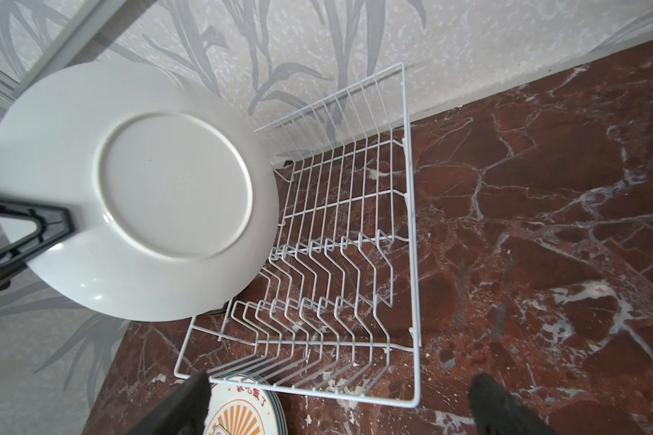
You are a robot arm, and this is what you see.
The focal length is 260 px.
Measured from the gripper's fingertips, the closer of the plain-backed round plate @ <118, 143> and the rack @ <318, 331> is the plain-backed round plate.
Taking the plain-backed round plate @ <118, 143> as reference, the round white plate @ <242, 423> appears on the right side in the photo.
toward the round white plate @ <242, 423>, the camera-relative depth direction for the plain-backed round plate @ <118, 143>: farther
